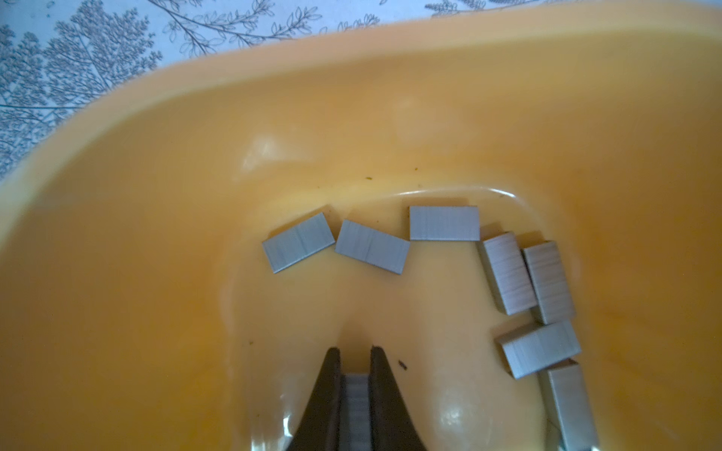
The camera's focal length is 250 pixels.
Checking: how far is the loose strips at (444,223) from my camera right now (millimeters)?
96 mm

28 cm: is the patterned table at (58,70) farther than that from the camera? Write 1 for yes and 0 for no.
0

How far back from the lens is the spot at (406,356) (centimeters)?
9.7 cm

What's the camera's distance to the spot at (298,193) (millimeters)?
98 mm

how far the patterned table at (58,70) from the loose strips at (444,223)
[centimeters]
18.1 cm

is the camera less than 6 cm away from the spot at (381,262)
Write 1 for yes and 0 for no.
0

